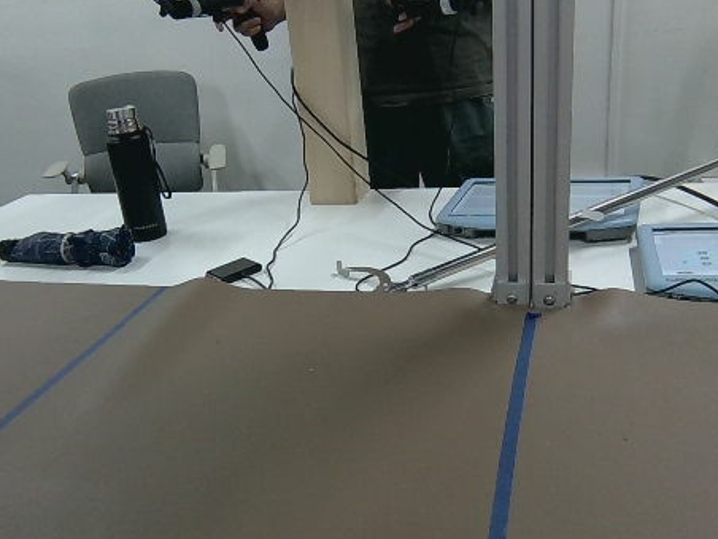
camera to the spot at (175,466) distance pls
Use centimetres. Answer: Looks like 50.7 centimetres.
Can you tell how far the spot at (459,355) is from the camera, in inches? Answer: It's about 24.0 inches away.
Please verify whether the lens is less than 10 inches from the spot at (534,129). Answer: No
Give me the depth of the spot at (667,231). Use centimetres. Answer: I'd say 104.3 centimetres.
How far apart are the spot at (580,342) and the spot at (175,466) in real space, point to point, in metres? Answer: approx 0.338 metres
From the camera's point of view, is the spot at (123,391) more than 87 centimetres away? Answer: No
